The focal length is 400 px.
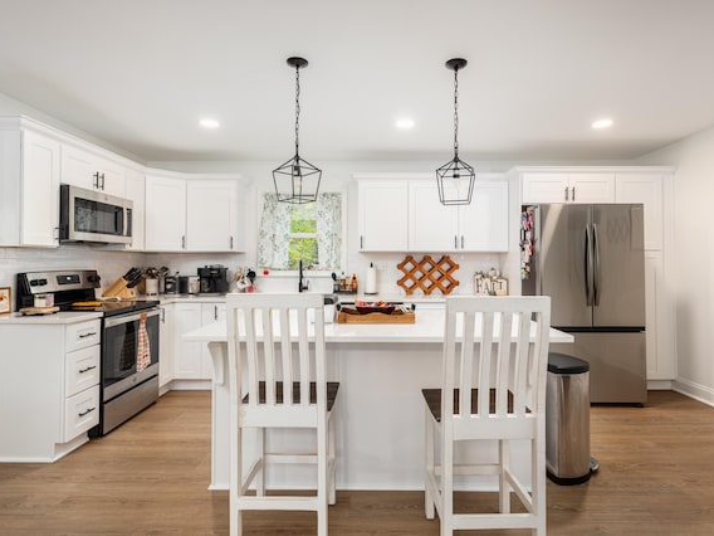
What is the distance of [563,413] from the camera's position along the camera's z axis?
2.34m

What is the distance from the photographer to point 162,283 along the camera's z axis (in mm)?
4590

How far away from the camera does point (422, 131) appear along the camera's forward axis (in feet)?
12.0

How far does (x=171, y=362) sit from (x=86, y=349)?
1.29 m

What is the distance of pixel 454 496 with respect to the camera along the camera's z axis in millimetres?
2177

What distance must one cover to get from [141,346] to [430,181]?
3220 mm

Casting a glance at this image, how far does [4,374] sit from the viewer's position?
2.66m

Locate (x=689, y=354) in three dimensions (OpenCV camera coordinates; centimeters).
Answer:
(325, 84, 380)

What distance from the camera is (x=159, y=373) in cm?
385

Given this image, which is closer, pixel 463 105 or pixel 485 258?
pixel 463 105

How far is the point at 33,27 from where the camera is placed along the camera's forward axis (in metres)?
2.13

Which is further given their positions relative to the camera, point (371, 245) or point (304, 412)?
point (371, 245)

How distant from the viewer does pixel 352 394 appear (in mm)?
2211

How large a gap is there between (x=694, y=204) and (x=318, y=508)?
4285mm

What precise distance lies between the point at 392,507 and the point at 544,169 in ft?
11.3

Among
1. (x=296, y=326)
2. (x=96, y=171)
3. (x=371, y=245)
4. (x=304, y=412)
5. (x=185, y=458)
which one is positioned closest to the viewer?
(x=304, y=412)

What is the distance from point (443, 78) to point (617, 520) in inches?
106

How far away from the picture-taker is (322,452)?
171 centimetres

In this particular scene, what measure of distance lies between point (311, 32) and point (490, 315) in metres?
1.74

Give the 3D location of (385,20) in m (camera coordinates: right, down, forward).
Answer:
(0.15, -1.25, 2.02)

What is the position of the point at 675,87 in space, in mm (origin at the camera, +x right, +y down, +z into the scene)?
(2215, -1253, 2710)

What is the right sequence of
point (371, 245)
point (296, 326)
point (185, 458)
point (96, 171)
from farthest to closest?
point (371, 245), point (96, 171), point (185, 458), point (296, 326)

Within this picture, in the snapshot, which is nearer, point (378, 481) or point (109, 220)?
point (378, 481)
